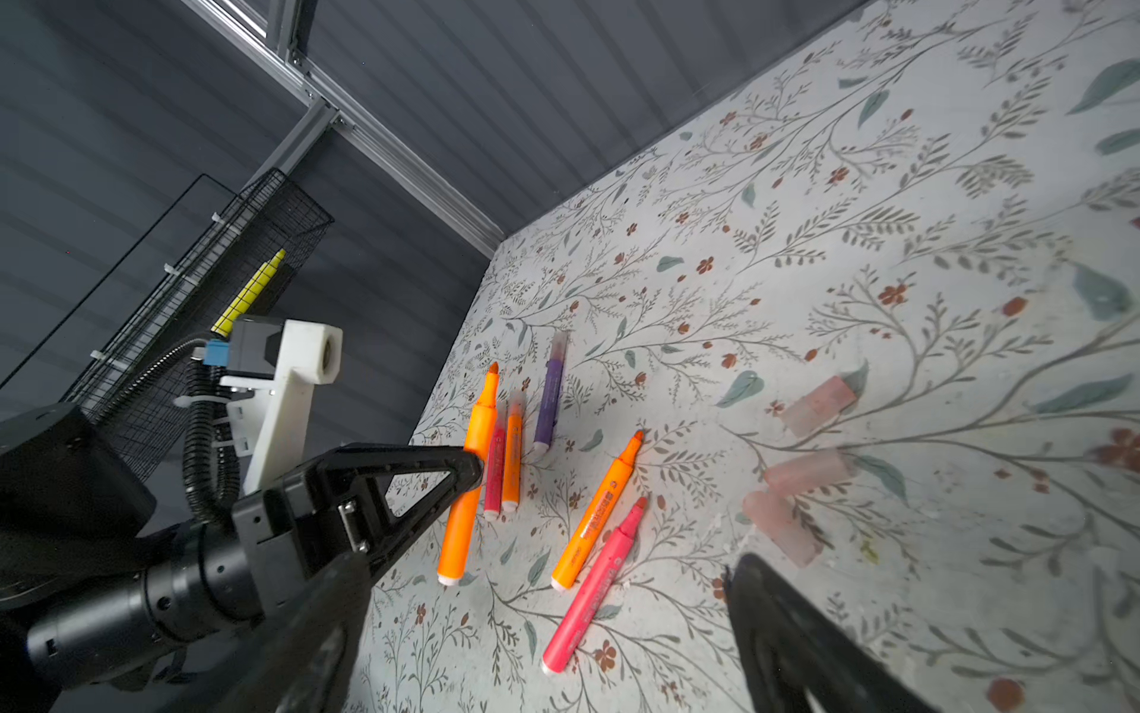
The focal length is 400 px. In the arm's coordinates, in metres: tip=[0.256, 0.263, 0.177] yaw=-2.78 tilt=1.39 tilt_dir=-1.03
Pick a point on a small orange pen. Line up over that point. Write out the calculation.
Small orange pen: at (513, 462)
Going straight down, the gripper lands at: (823, 698)
Gap right in the picture ≈ -0.199 m
Gap up in the picture ≈ 0.195 m
Picture right, in the arm's axes = (cos(yaw), sin(yaw)) = (cos(-2.78), sin(-2.78)) = (-0.935, -0.354)
Picture up, in the arm's axes = (-sin(yaw), cos(yaw)) = (0.354, -0.935)
Move = gap right × picture right + gap up × picture up = -0.199 × (-0.935, -0.354) + 0.195 × (0.354, -0.935) = (0.255, -0.112) m
Goal = tip + move = (0.256, 0.263) + (0.255, -0.112) = (0.511, 0.151) m
Length of the move = √(0.255² + (-0.112)²) = 0.279 m
Lined up before moving (within 0.02 m)? 0.279 ≥ 0.02, so no
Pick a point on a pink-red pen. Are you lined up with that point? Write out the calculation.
Pink-red pen: at (593, 587)
Going straight down, the gripper lands at: (823, 698)
Gap right in the picture ≈ -0.111 m
Gap up in the picture ≈ 0.066 m
Picture right, in the arm's axes = (cos(yaw), sin(yaw)) = (cos(-2.78), sin(-2.78)) = (-0.935, -0.354)
Picture up, in the arm's axes = (-sin(yaw), cos(yaw)) = (0.354, -0.935)
Move = gap right × picture right + gap up × picture up = -0.111 × (-0.935, -0.354) + 0.066 × (0.354, -0.935) = (0.127, -0.022) m
Goal = tip + move = (0.256, 0.263) + (0.127, -0.022) = (0.383, 0.241) m
Length of the move = √(0.127² + (-0.022)²) = 0.129 m
Lined up (within 0.02 m)? 0.129 ≥ 0.02, so no
